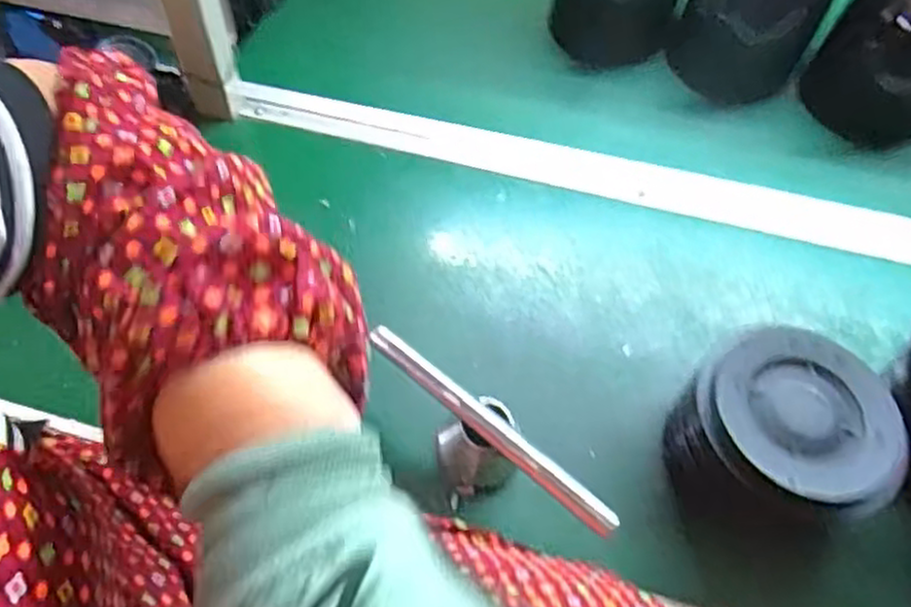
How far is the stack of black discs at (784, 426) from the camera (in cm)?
50.0
